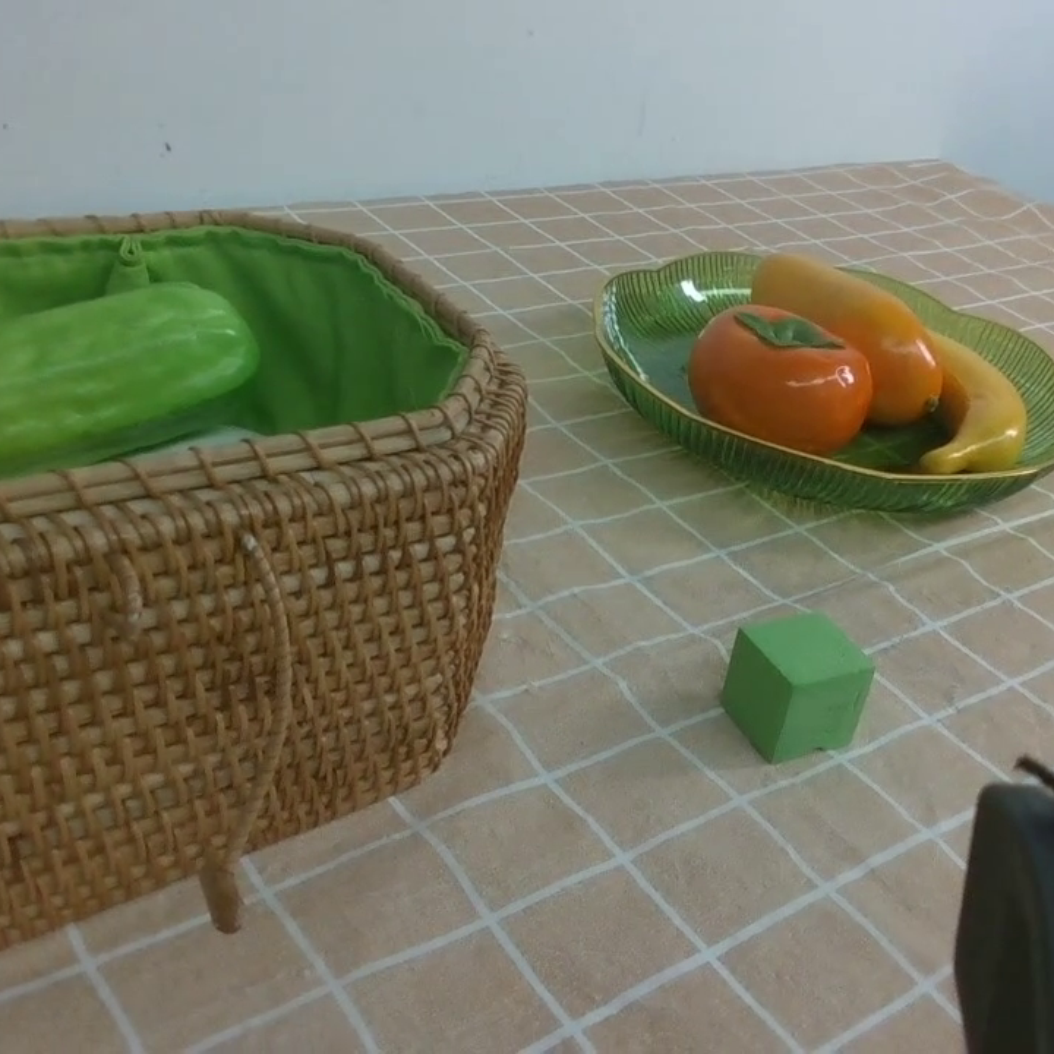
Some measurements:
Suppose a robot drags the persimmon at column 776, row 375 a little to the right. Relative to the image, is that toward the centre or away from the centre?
away from the centre

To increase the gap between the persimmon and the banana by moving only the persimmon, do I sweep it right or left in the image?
left

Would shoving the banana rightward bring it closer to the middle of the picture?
no

